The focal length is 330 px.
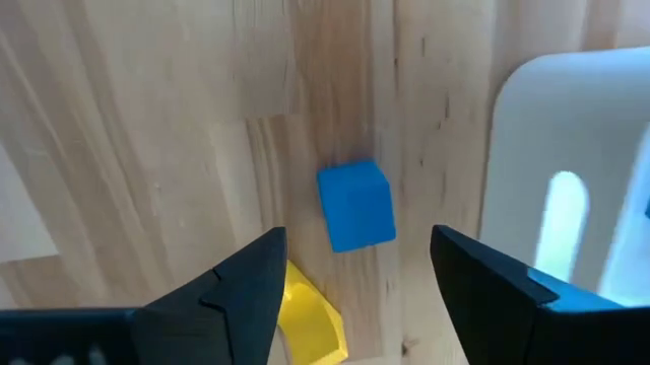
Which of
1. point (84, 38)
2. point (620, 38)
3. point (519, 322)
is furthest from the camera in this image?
point (620, 38)

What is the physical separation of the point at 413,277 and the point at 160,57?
17.2cm

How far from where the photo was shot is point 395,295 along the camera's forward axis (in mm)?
198

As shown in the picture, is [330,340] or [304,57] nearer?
[304,57]

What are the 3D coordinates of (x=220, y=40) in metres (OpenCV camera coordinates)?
(-0.045, -0.060, 0.135)

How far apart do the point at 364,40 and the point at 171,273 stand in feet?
0.50

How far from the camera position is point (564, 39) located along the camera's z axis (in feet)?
0.49

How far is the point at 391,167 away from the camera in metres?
0.17

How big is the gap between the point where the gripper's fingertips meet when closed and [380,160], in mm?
64

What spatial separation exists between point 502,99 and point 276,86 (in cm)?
10.7

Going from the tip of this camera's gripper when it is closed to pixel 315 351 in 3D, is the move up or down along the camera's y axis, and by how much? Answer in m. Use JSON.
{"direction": "down", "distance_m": 0.073}

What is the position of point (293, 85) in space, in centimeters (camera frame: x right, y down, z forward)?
(-1.6, -4.3, 14.5)

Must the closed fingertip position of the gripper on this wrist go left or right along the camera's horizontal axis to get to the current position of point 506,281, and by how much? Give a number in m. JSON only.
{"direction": "right", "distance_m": 0.026}

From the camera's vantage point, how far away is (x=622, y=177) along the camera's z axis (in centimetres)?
9.8

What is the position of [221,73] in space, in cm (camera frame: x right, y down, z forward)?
(-4.6, -4.7, 14.0)

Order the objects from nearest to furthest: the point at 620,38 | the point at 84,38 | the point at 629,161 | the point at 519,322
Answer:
the point at 519,322 → the point at 629,161 → the point at 84,38 → the point at 620,38

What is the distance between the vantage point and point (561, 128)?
12.2 cm

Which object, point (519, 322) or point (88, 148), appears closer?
point (519, 322)

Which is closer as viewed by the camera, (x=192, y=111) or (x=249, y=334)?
(x=249, y=334)

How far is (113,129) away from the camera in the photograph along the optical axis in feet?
0.47

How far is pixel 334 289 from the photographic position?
0.19m

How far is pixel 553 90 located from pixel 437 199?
72 mm

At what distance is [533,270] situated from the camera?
74 millimetres

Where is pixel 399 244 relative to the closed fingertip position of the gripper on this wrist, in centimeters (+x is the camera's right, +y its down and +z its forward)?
(2.9, 1.6, 7.5)

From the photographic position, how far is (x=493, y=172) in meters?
0.17

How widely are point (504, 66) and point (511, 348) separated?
13.1 cm

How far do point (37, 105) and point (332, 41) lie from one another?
0.419 ft
